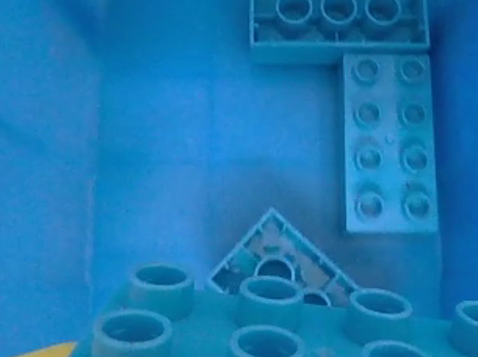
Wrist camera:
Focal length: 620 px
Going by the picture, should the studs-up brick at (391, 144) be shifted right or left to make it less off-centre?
left
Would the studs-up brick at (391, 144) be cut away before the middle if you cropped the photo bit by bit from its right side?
yes
